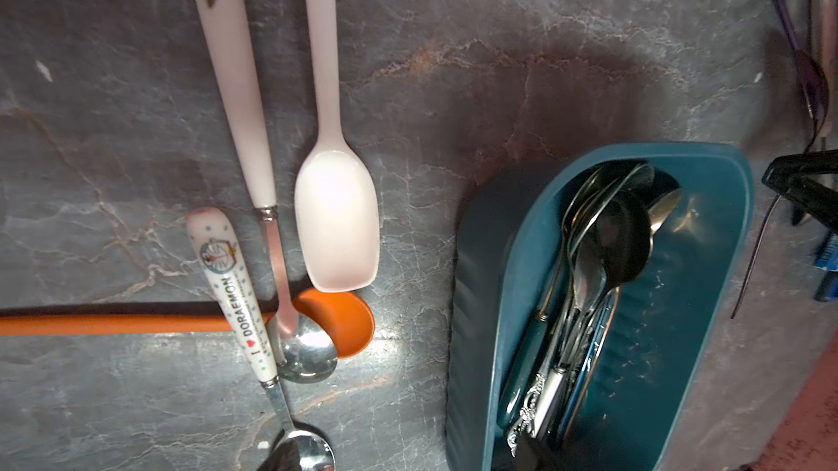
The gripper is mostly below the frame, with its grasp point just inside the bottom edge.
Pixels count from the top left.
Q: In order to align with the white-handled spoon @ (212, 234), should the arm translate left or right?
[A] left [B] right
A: A
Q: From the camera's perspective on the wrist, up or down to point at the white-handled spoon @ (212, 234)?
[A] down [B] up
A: B
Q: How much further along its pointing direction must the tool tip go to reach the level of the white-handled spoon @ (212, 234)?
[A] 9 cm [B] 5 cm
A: B
